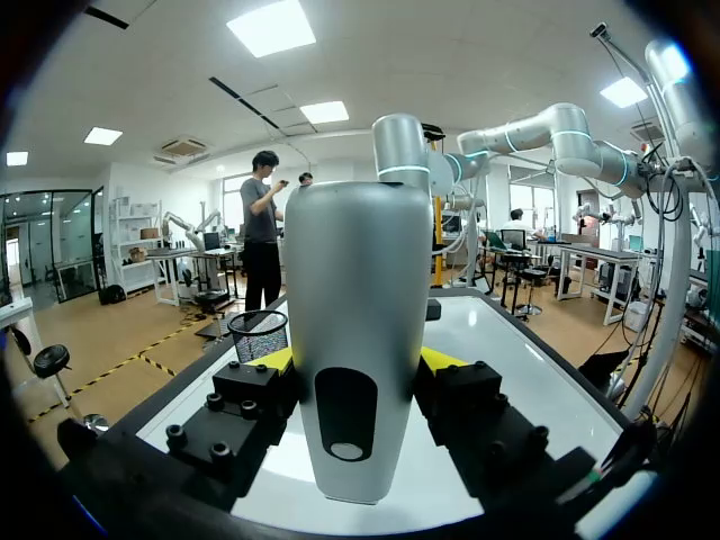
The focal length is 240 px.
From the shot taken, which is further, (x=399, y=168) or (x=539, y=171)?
(x=539, y=171)

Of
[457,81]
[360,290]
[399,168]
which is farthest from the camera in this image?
[457,81]

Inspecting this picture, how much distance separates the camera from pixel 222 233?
10.932ft

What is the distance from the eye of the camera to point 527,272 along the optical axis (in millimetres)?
2298

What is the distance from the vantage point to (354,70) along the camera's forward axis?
1.90 meters

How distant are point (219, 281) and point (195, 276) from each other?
47.4cm

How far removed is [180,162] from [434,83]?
16.095 feet

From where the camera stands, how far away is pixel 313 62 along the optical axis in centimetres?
168.4

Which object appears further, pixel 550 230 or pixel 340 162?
pixel 340 162

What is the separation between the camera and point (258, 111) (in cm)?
257.2

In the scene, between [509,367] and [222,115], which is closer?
[509,367]

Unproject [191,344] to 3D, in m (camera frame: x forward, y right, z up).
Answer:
(1.719, -1.569, -0.769)

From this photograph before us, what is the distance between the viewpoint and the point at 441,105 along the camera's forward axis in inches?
103.18

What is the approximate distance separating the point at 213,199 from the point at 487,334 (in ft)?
21.79

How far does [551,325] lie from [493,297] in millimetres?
819

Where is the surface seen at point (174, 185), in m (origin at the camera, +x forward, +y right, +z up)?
(3.987, -4.202, 1.765)

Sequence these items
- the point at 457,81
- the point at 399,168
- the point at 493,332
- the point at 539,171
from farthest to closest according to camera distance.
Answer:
the point at 539,171
the point at 457,81
the point at 493,332
the point at 399,168

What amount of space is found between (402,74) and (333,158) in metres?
3.21

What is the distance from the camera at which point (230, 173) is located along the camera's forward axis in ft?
16.75

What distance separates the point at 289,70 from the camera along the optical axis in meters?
1.76

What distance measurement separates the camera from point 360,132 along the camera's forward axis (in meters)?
3.61

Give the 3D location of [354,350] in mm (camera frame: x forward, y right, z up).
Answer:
(79, -2, -31)

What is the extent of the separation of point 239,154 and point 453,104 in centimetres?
397.8
